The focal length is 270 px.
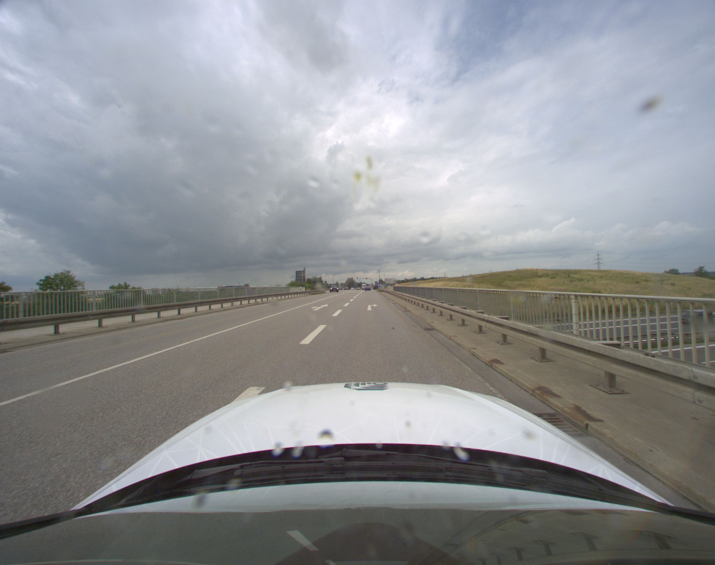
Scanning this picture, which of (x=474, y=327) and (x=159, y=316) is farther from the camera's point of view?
(x=159, y=316)

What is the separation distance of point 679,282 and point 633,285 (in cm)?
1672

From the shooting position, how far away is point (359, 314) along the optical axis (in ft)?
44.9

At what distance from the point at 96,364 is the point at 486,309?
10.3m

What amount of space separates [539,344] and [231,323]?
36.2 feet

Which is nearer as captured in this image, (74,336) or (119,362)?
(119,362)

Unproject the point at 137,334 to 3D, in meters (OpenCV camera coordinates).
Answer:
(-7.49, 1.76, 8.90)

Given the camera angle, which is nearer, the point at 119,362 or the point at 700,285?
the point at 119,362

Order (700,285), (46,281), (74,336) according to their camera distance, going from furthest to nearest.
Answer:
(700,285) → (46,281) → (74,336)

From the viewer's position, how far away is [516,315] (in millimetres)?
7227

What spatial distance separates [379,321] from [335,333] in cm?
325

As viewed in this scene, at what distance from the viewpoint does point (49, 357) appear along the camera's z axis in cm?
595

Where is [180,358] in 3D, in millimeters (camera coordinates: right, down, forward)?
(-3912, 1644, 5755)

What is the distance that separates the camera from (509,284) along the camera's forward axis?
69481 millimetres

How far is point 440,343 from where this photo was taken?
680cm

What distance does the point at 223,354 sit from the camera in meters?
6.01

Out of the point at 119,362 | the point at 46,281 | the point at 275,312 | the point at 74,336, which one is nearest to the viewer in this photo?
the point at 119,362

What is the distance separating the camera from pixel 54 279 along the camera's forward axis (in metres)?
33.7

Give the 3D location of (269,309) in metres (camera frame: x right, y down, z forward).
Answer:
(-6.25, 1.87, 17.90)

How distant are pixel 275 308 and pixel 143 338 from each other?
1080cm

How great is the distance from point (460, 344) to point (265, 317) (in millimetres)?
9491

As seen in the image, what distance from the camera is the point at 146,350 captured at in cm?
646

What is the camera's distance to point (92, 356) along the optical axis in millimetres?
6033
